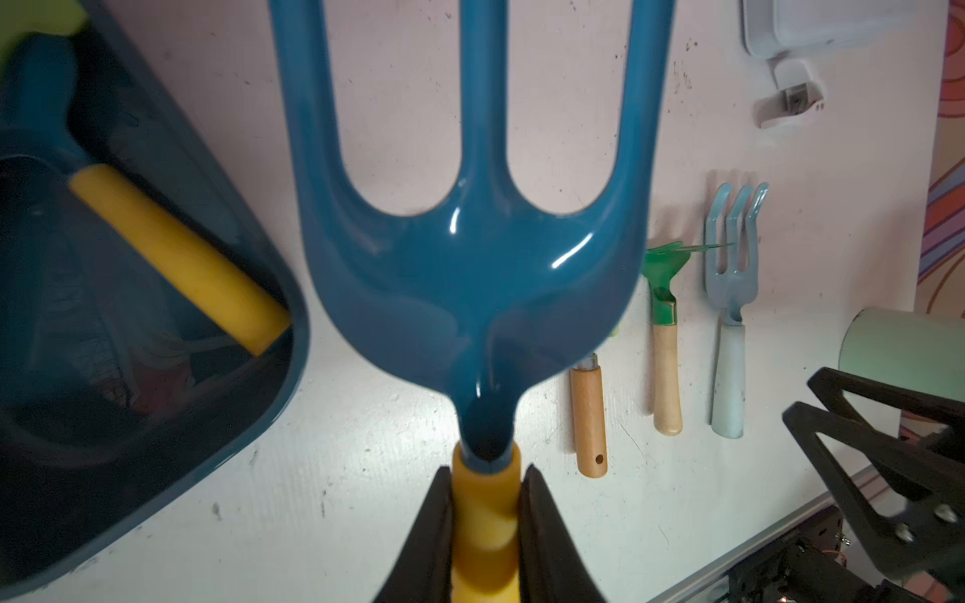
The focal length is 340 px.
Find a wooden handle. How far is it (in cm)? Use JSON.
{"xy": [668, 419], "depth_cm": 28.3}
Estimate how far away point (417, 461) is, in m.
0.233
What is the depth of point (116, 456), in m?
0.172
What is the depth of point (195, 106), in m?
0.168
